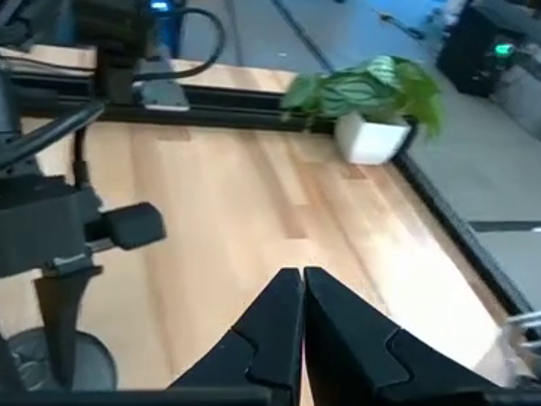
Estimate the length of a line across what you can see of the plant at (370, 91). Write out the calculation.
Physical size ≈ 18.1 cm
Edges: (292, 84), (433, 98)
Size in the image = √((433 − 292)² + (98 − 84)²) = 142 px
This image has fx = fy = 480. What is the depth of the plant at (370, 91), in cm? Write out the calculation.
Depth = focal length × physical size ÷ size in the image = 480 × 18.1 ÷ 142 = 61.2 cm
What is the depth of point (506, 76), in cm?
331.9
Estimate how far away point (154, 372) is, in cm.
34.9
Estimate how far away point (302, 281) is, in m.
0.099
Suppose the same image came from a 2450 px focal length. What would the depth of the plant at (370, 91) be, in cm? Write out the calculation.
Depth = focal length × physical size ÷ size in the image = 2450 × 18.1 ÷ 142 = 312.3 cm
